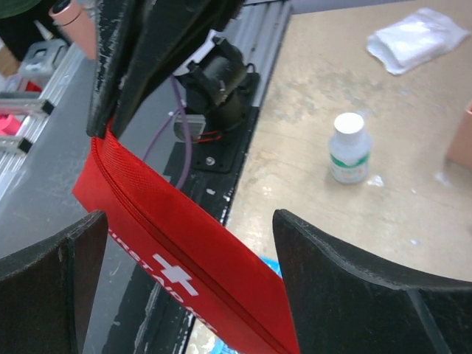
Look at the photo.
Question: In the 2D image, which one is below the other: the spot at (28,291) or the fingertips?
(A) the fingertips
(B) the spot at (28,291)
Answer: (B) the spot at (28,291)

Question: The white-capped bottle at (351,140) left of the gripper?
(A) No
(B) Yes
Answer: (A) No

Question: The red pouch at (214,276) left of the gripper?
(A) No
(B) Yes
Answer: (A) No

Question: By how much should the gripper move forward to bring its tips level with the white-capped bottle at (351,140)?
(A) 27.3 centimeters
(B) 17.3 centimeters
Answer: (B) 17.3 centimeters

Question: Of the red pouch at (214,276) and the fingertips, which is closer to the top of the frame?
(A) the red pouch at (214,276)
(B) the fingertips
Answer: (B) the fingertips

